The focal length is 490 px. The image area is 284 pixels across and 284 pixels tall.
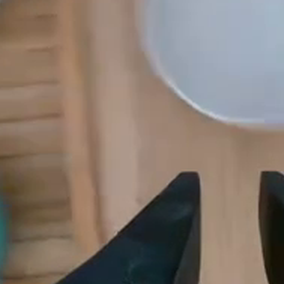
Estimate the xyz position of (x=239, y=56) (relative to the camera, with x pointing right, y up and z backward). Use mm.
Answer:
(74, 65, -361)

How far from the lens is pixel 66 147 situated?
1.234 feet

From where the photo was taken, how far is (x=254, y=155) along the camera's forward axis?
368 mm

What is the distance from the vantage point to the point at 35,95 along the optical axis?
38.3cm

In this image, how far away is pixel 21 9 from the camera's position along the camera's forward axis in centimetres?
38.8

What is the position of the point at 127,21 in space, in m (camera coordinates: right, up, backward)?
(-0.011, 0.096, -0.385)

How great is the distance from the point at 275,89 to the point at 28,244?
0.706ft

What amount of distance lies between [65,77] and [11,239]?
128 millimetres

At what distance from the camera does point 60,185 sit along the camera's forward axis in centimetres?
37.7

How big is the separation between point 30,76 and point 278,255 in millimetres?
319

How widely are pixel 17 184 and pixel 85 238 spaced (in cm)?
6.7

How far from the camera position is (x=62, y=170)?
0.377 m

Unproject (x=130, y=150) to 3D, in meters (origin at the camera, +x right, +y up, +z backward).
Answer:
(-0.008, -0.006, -0.379)

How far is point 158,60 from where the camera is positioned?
0.308 m

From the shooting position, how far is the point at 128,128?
0.380 m

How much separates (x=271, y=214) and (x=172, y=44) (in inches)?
9.80

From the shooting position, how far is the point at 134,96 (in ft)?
1.250

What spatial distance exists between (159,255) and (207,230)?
0.311 m
